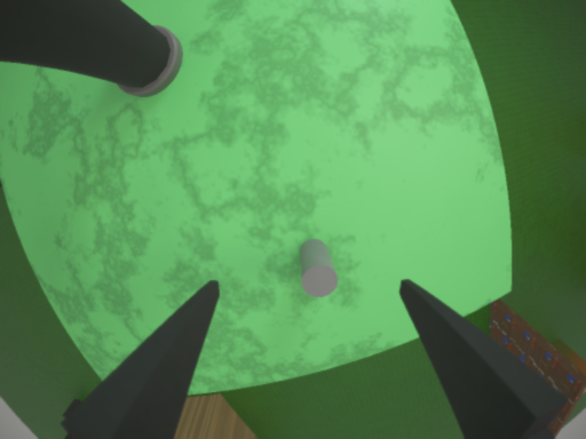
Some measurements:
Given the cylinder at pixel (x=317, y=269) and pixel (x=333, y=417), return the one closer to the camera.
=> The cylinder at pixel (x=317, y=269).
Given pixel (x=564, y=159) and pixel (x=21, y=338), return the one closer to the camera.
=> Pixel (x=564, y=159).
Given pixel (x=412, y=360) and pixel (x=134, y=310), return the one closer to the camera.
=> Pixel (x=134, y=310).
Given pixel (x=483, y=26) and pixel (x=258, y=433), return the one closer to the camera.
=> Pixel (x=483, y=26).
What's the length of the vector from pixel (x=21, y=338) to the cylinder at pixel (x=317, y=269)?
=> About 239.7 cm.
